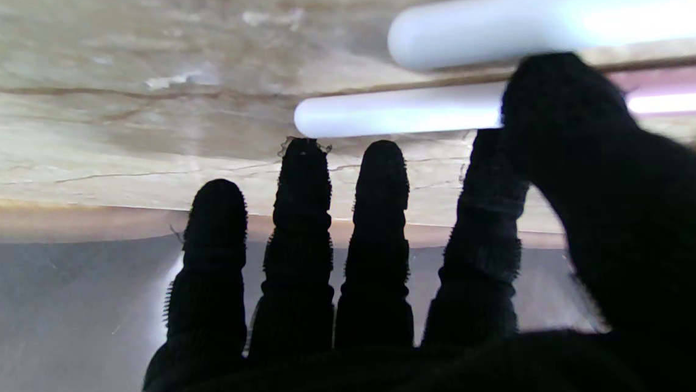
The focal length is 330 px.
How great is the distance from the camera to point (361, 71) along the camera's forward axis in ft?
0.284

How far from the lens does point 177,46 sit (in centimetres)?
7.6

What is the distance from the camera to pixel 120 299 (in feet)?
1.002

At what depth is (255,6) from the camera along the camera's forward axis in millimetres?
64

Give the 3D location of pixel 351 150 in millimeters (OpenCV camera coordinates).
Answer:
(2, -21, 152)

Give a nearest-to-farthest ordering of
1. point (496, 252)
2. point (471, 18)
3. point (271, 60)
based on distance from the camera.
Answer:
point (471, 18) < point (271, 60) < point (496, 252)

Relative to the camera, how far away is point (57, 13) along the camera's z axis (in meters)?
0.065

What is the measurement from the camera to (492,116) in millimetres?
88

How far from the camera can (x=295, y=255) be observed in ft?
0.331

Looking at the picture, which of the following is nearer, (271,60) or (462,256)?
(271,60)

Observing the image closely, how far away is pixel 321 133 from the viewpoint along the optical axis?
0.105m

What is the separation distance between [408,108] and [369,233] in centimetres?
4.0

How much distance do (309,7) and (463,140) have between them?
91mm

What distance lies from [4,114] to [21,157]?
0.066 meters

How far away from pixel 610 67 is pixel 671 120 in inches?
2.08

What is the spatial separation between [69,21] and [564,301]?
2.386 feet

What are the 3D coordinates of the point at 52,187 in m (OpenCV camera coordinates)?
(-0.206, -0.006, 0.230)

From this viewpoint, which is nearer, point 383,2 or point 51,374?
point 383,2

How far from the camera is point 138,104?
0.105 m

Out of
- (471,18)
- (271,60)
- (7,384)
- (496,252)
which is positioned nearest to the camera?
(471,18)

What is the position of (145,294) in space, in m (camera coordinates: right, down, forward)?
(-0.191, 0.093, 0.315)

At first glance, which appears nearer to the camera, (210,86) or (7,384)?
(210,86)

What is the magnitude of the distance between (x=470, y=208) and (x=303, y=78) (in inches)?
2.56
